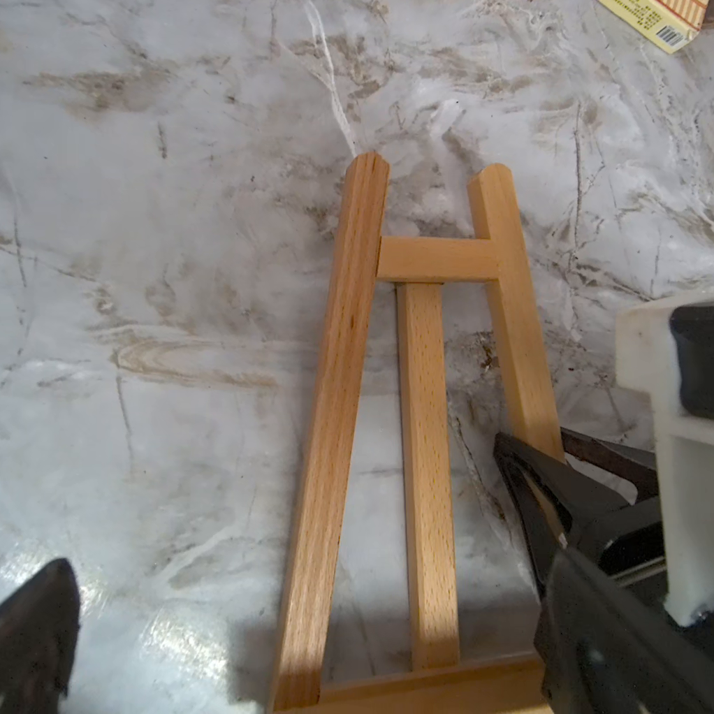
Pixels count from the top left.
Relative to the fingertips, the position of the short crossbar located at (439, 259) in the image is higher.
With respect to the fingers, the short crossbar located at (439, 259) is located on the right.
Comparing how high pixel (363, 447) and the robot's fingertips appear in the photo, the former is higher.
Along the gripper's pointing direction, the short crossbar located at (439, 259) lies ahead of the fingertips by 15 cm.
